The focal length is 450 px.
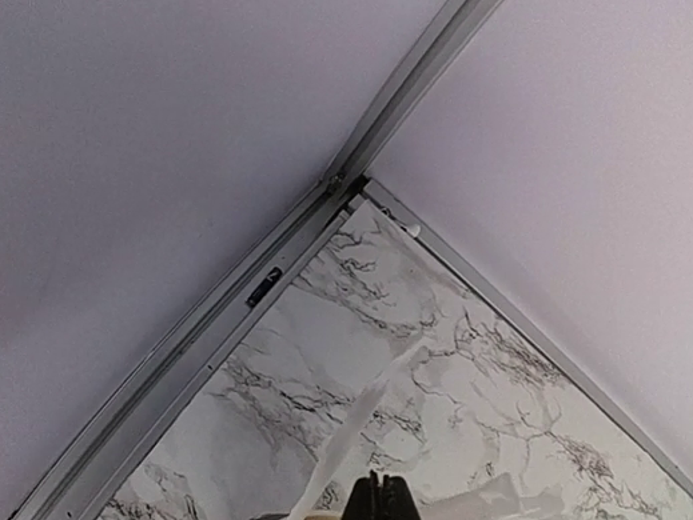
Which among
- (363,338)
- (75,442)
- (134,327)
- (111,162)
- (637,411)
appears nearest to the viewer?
(111,162)

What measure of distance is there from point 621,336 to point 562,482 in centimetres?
17.4

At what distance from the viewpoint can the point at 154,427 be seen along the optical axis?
297 millimetres

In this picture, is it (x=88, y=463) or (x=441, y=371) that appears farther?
(x=441, y=371)

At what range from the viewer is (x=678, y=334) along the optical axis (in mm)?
382

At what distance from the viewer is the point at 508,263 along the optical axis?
46.0 cm

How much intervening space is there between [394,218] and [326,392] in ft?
0.673

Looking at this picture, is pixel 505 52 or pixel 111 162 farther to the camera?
pixel 505 52

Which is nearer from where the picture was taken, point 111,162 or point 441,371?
point 111,162

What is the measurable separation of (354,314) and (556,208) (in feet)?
0.689

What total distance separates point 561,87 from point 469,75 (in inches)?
3.11

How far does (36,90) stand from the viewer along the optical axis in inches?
2.83

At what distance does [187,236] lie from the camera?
0.765 feet

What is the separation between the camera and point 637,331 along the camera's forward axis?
1.355 feet

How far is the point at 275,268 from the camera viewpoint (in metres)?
0.410

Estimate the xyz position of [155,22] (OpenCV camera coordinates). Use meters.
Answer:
(-0.045, -0.055, 0.089)

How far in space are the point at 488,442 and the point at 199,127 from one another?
37.3 centimetres

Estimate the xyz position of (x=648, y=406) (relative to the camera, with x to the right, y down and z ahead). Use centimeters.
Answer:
(38.7, 19.0, 47.0)

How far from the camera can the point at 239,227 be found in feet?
1.058

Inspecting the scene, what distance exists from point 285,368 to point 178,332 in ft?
0.311

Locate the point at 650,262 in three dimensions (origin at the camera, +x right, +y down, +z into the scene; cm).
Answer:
(28.5, 0.2, 35.6)

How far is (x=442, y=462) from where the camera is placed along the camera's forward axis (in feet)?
1.188

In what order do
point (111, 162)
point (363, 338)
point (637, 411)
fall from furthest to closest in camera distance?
1. point (637, 411)
2. point (363, 338)
3. point (111, 162)
